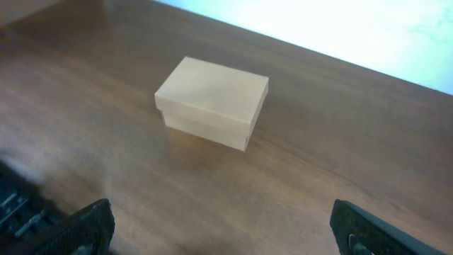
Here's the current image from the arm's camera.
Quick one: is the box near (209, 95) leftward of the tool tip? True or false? true
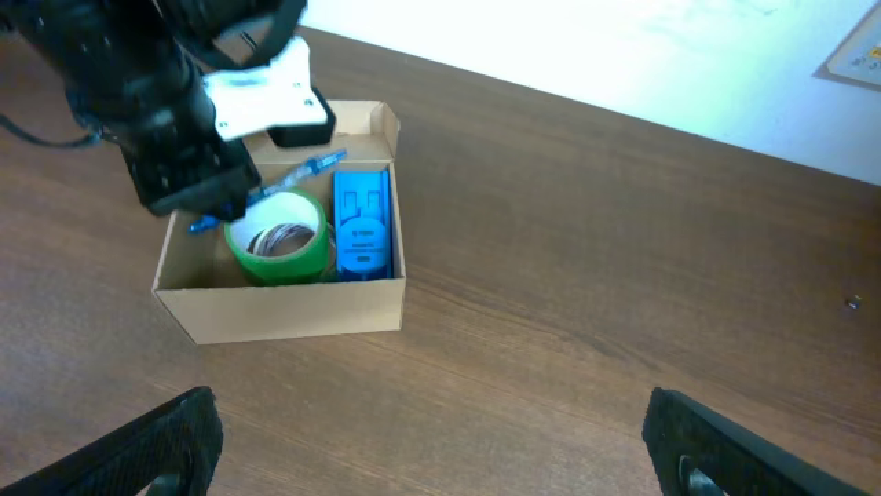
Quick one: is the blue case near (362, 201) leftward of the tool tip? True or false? true
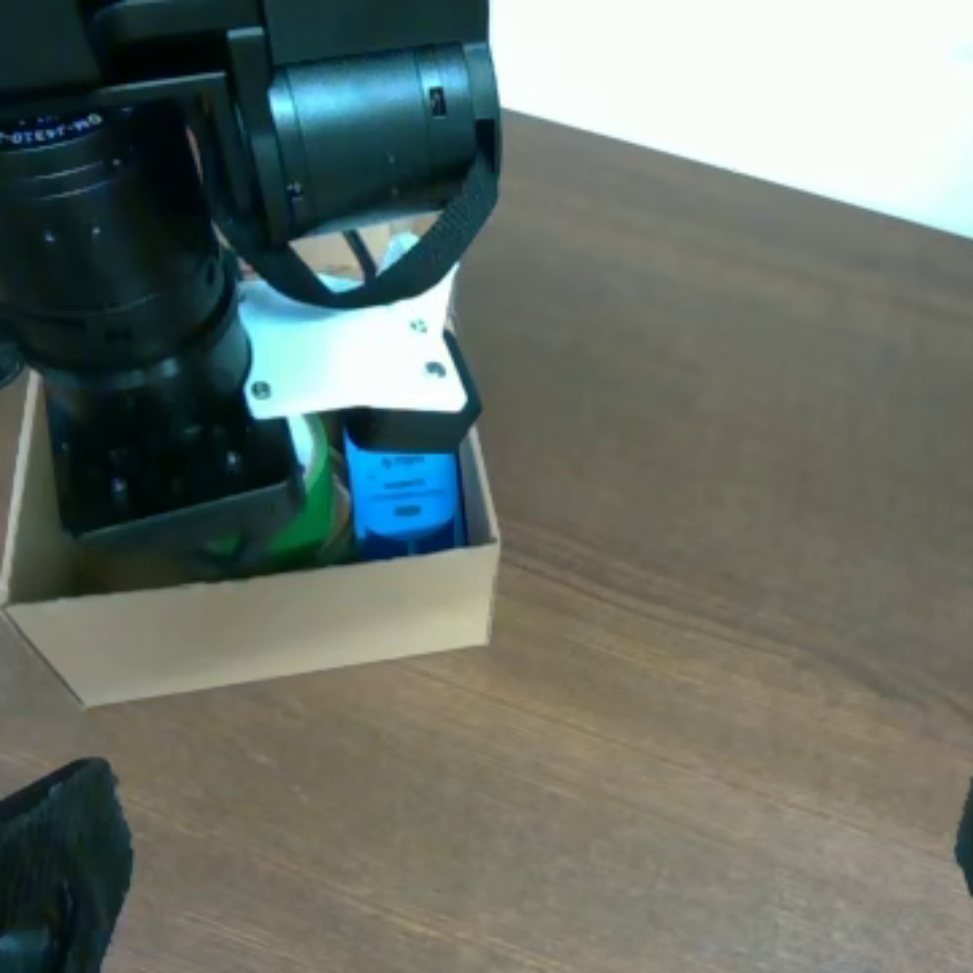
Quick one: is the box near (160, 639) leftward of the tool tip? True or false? true
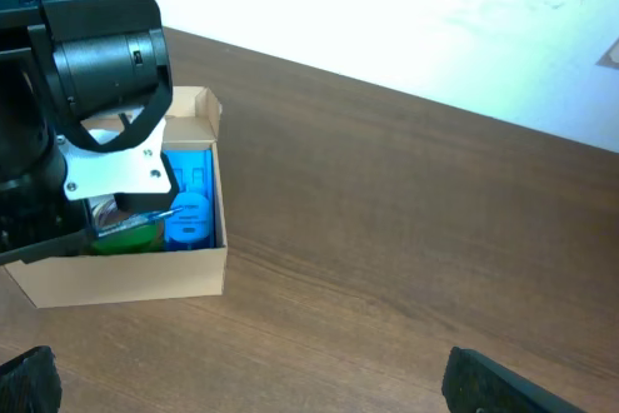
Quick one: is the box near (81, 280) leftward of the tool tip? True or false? true
